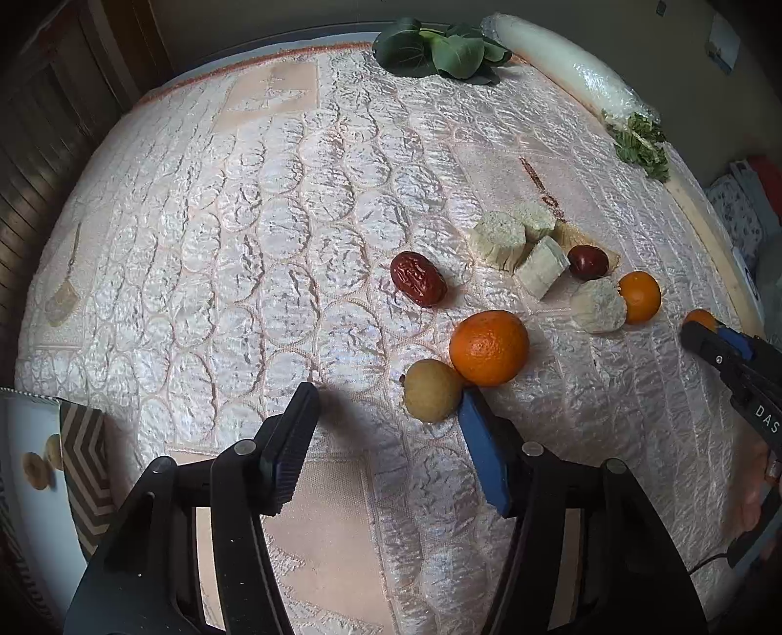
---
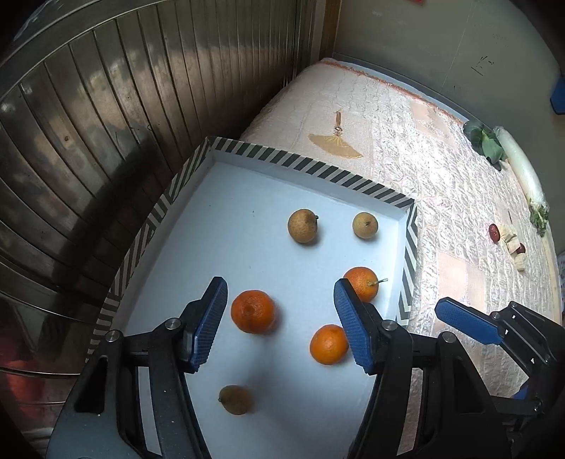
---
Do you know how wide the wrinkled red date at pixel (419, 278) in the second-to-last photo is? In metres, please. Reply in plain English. About 0.019 m, judging by the image.
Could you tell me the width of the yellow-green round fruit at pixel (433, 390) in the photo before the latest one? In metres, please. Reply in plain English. Looks like 0.025 m.
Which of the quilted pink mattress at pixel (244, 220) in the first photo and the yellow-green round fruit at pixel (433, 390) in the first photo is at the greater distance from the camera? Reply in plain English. The quilted pink mattress is deeper.
